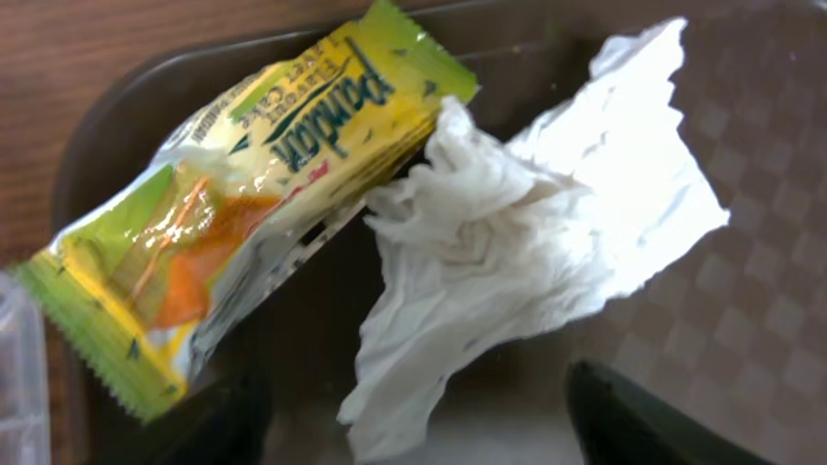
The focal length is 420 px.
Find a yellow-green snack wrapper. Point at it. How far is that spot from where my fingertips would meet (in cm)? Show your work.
Where the fingertips would meet: at (412, 381), depth ≈ 9.5 cm
Yellow-green snack wrapper: at (164, 265), depth ≈ 10.8 cm
Forward = object depth − fingertip depth = 10.8 − 9.5 = 1.3 cm
Right of the fingertips ≈ -6.4 cm
Down from the fingertips ≈ -2.5 cm
Total distance = √(forward² + right² + down²) = √(1.3² + (-6.4)² + (-2.5)²) = 7.0 cm
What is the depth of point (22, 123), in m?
0.136
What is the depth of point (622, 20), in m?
0.151
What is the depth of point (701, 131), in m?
0.149
